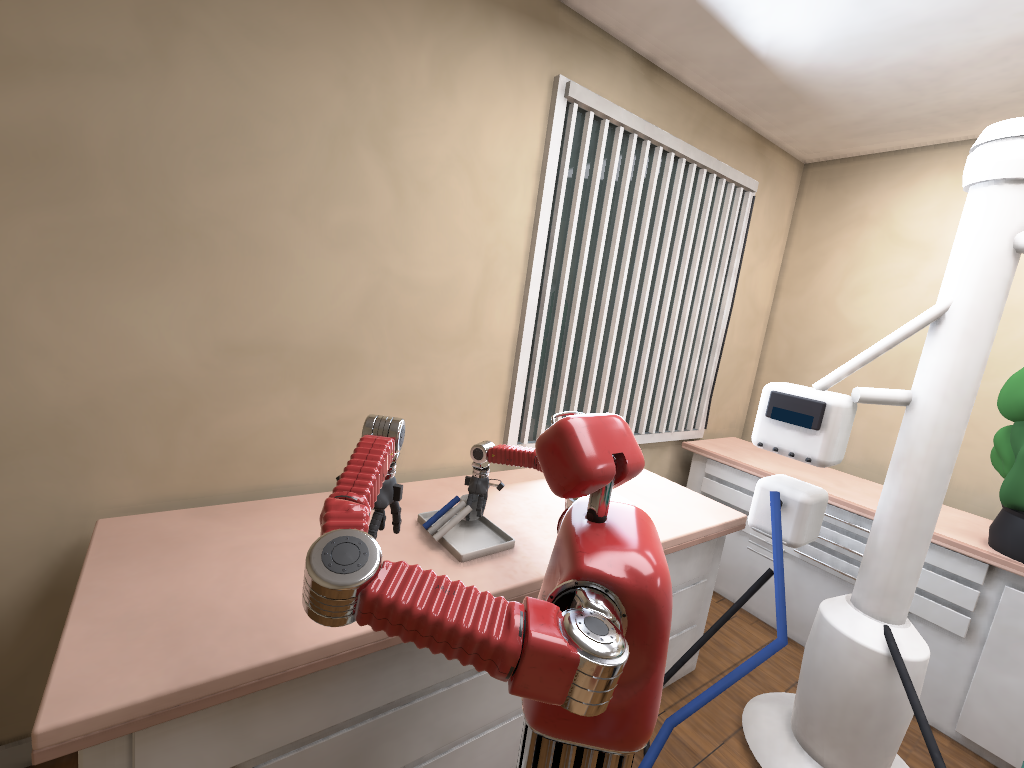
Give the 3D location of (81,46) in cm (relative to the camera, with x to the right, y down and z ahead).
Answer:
(-113.8, -89.2, 122.5)

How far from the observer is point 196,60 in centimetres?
136.2

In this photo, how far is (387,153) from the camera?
67.82 inches

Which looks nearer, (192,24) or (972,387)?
(192,24)

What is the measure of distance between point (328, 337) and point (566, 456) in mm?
1269

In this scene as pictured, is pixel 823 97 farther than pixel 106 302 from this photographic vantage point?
Yes

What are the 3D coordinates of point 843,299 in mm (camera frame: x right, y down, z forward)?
(2280, -581, 3188)

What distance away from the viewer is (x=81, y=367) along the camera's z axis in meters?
1.36

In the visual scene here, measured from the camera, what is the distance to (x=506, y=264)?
6.967ft

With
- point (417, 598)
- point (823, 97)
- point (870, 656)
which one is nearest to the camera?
point (417, 598)

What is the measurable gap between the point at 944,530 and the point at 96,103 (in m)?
3.59

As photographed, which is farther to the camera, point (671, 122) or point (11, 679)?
point (671, 122)

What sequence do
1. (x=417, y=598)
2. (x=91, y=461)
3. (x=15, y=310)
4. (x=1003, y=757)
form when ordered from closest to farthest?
(x=417, y=598) → (x=15, y=310) → (x=91, y=461) → (x=1003, y=757)

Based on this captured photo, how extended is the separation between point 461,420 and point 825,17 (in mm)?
2245

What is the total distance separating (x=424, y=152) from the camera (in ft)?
5.91

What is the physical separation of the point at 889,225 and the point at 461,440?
307.1cm

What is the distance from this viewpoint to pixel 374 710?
48.38 inches

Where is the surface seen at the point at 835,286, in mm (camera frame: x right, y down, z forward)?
(2253, -679, 3228)

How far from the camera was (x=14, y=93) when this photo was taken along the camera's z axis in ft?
3.86

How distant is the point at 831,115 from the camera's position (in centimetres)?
264.0

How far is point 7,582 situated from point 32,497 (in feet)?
0.88

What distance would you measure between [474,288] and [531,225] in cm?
41.7

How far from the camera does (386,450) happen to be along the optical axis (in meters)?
0.85
